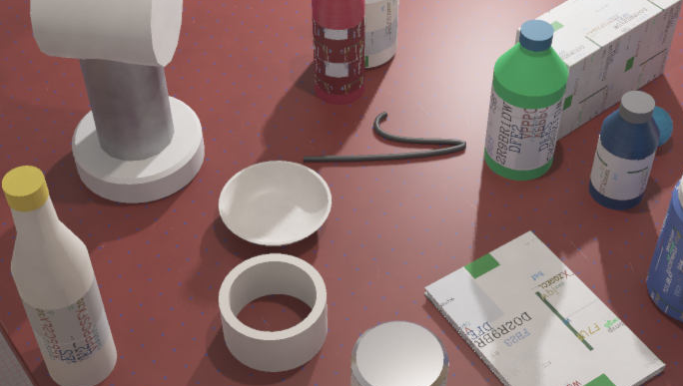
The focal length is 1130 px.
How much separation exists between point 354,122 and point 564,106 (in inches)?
8.48

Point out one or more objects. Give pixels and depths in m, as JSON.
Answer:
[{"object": "bottle", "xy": [57, 286], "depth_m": 0.860}, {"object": "box", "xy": [611, 42], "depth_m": 1.103}]

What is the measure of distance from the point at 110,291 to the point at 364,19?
37.2 cm

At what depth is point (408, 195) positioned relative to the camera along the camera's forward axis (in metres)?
1.107

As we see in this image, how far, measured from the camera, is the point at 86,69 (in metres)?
1.021

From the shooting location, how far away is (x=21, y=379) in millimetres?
2055

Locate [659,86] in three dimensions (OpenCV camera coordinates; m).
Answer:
(0.340, -0.114, 1.208)

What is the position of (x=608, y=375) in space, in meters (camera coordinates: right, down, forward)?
(0.226, 0.155, 0.954)

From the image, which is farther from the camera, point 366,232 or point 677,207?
point 366,232

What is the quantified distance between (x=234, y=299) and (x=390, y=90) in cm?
33.2

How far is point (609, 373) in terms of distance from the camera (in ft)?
3.135

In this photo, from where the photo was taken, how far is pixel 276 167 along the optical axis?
1106 millimetres

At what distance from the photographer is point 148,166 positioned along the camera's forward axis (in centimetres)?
109.0

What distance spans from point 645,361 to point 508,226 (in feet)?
0.620

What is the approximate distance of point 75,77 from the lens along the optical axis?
1.229 m

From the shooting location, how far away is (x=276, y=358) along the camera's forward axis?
95.6cm
